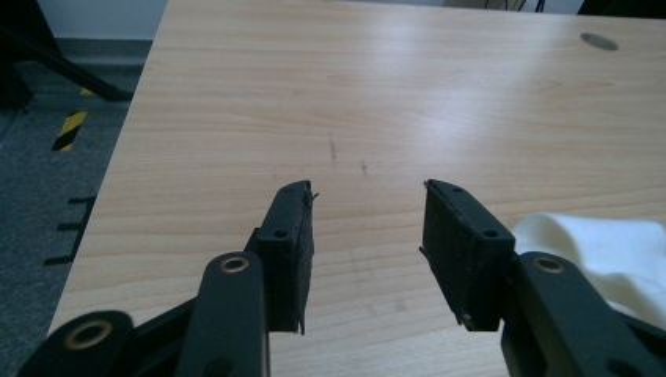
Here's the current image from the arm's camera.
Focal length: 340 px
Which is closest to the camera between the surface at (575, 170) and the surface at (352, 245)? The surface at (352, 245)
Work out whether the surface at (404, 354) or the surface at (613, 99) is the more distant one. The surface at (613, 99)
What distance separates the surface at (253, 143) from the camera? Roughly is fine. ~25 centimetres
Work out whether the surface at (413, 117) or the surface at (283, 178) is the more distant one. The surface at (413, 117)
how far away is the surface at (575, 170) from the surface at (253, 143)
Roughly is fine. ~25 centimetres
